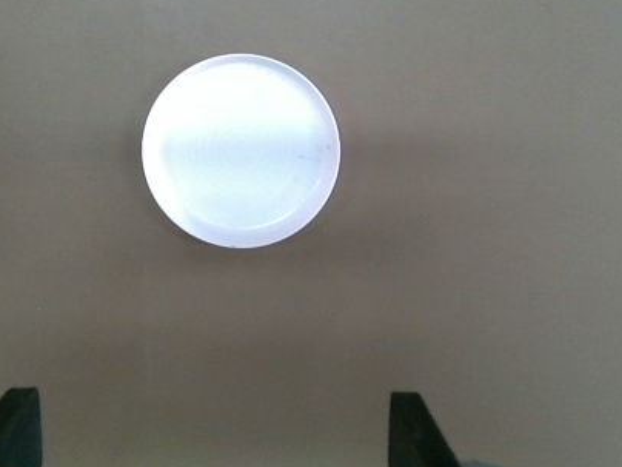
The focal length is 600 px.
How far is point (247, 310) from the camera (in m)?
0.616
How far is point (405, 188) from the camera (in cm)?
58.6
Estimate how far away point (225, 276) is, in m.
0.607
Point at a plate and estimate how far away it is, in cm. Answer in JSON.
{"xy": [242, 133], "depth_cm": 56.8}
